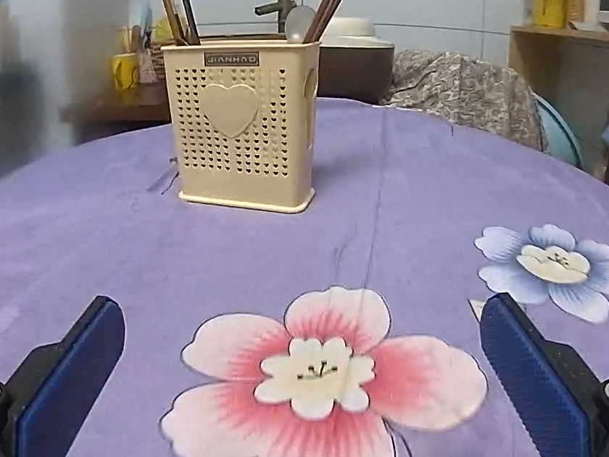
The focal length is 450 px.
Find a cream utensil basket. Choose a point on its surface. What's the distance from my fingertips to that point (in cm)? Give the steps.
Where the fingertips would meet: pixel (305, 294), depth ≈ 12.9 cm
Cream utensil basket: pixel (238, 96), depth ≈ 38.7 cm
Ahead = object depth - fingertip depth = 38.7 - 12.9 = 25.8 cm
Right of the fingertips ≈ -5.6 cm
Down from the fingertips ≈ -10.2 cm
Distance = √(ahead² + right² + down²) = √(25.8² + (-5.6)² + (-10.2)²) = 28.3 cm
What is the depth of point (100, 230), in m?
0.37
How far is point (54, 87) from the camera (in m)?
1.05
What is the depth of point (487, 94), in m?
0.93
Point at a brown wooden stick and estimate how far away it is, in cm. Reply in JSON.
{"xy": [328, 2], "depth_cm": 40.3}
